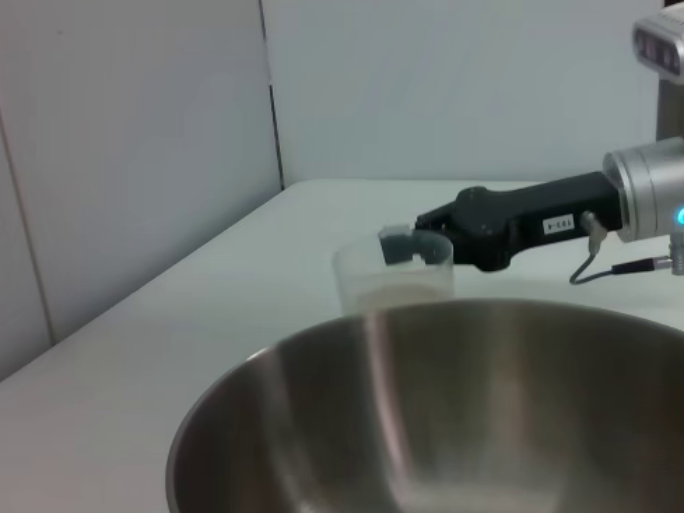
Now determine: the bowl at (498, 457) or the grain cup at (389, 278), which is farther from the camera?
The grain cup.
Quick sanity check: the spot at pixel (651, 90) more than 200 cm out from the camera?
No.
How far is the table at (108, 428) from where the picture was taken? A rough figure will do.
50 cm.
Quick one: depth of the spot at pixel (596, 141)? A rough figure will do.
84 cm.
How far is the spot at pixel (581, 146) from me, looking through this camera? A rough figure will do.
85 cm.
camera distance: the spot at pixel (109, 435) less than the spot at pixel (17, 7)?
Yes.
